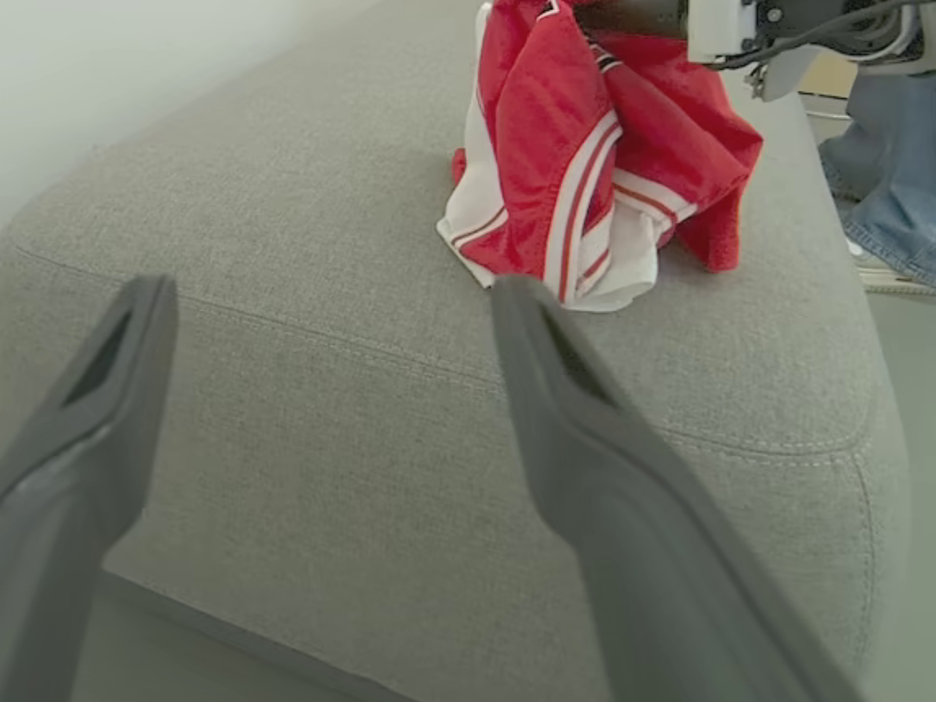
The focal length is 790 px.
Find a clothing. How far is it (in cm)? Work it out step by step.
Pixel: (607, 157)
Edge pixels: (467, 115), (752, 169)
Apparent size = √((752 − 467)² + (169 − 115)²) = 290 px
True size ≈ 15.9 cm
Distance from the camera = focal length × true size / apparent size = 790 × 15.9 / 290 = 43.3 cm
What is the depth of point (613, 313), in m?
0.43
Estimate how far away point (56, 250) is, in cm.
50.5
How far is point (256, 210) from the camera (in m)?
0.51
